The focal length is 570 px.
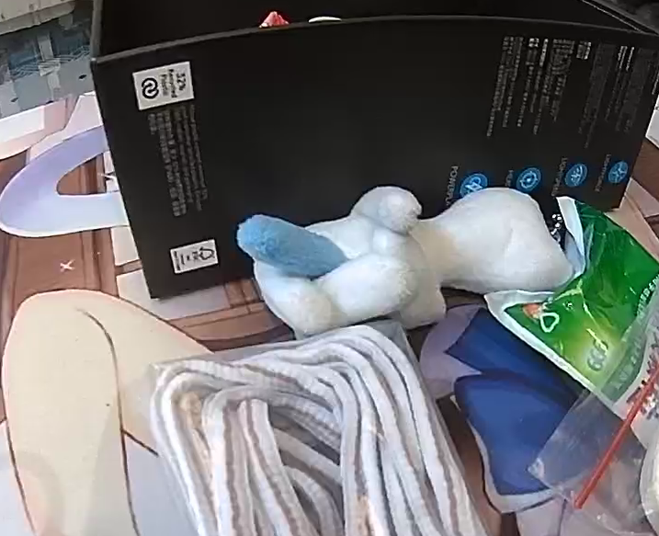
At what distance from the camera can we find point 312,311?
131mm

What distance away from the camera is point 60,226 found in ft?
0.622

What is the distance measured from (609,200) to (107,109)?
0.176 metres

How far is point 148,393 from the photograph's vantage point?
138mm

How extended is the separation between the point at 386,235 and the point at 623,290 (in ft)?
0.242

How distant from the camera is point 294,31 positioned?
0.402ft

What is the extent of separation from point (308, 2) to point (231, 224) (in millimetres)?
130

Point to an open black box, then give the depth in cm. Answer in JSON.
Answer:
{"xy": [383, 124], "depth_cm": 14.7}

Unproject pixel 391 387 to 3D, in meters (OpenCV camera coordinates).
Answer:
(0.013, 0.024, 0.113)

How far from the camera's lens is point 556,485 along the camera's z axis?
0.121m

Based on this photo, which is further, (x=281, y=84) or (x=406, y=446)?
(x=281, y=84)

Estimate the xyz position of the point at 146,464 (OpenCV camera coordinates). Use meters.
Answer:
(-0.044, 0.045, 0.122)

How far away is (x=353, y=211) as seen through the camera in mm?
157

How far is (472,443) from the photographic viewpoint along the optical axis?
5.09 inches

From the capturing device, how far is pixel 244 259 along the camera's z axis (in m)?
0.161

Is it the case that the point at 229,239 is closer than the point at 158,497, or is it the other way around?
the point at 158,497

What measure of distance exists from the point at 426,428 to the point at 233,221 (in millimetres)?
77

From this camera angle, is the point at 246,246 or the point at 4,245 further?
the point at 4,245

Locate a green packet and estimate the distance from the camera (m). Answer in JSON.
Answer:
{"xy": [604, 308], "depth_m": 0.142}
